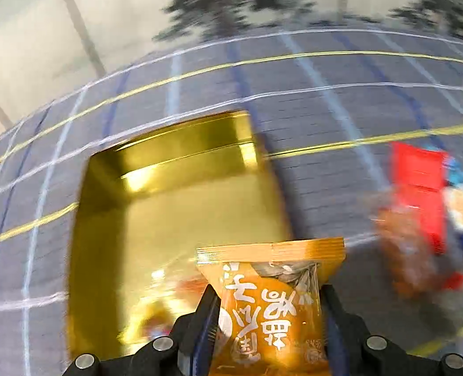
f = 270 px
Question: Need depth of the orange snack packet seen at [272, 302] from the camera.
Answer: Depth: 89mm.

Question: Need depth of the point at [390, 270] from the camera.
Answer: Depth: 184mm.

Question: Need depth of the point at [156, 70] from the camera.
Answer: Depth: 452mm.

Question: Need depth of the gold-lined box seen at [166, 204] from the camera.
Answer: Depth: 267mm.

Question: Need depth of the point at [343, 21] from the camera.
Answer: Depth: 909mm.

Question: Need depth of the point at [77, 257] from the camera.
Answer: Depth: 203mm.

